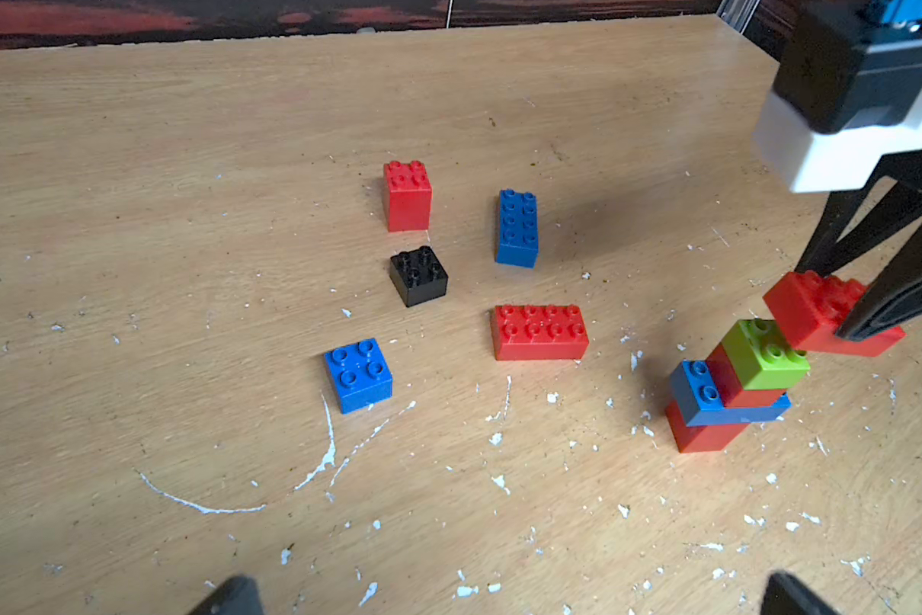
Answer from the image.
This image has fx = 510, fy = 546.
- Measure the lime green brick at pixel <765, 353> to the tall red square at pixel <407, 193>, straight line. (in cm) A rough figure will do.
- Straight line: 26 centimeters.
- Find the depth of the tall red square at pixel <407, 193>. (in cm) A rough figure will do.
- Its depth is about 38 centimeters.
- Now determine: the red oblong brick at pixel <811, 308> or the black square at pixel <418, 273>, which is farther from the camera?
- The black square is more distant.
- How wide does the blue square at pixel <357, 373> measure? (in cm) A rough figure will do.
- Roughly 3 centimeters.
